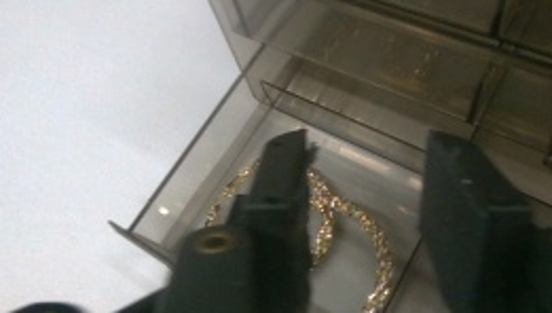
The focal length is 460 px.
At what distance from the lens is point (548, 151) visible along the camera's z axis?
97 mm

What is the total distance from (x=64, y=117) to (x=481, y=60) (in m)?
0.172

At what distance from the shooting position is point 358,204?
0.154 metres

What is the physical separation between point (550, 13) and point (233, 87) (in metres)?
0.127

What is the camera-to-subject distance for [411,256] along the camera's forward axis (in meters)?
0.143

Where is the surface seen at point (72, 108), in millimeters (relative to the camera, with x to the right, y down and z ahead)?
(-86, -20, 205)

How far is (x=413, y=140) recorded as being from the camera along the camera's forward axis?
0.154 metres

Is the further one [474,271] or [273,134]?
[273,134]

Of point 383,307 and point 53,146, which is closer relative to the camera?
point 383,307

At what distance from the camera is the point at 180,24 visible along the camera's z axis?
0.704 feet

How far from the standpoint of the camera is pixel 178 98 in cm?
19.5

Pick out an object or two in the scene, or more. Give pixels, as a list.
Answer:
- gold chain [350,242]

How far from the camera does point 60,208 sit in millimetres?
182

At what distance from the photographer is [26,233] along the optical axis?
0.181 metres

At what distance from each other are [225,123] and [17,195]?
0.281 ft

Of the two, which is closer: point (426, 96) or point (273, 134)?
point (426, 96)

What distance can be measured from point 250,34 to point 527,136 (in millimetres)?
86

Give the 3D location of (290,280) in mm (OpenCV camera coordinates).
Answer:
(2, 19, 71)
